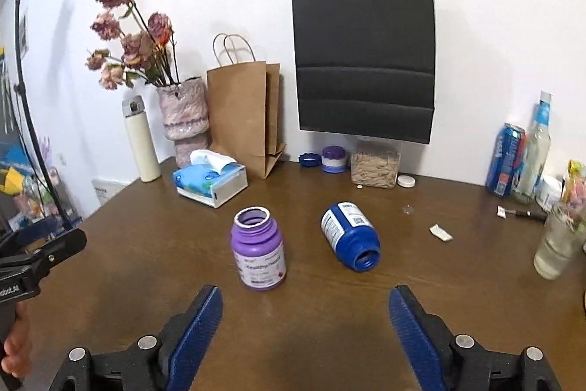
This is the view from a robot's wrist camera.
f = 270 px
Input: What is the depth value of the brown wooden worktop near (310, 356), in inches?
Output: approx. 10.3 inches
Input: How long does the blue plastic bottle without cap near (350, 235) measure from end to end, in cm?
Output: approx. 10.9 centimetres
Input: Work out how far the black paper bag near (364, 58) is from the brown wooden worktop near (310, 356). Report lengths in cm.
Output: approx. 43.7 centimetres
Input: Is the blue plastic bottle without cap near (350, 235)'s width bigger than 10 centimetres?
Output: no
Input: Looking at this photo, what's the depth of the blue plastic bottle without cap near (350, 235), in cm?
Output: approx. 34.4 centimetres
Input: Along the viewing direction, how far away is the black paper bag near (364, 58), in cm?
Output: approx. 38.2 centimetres
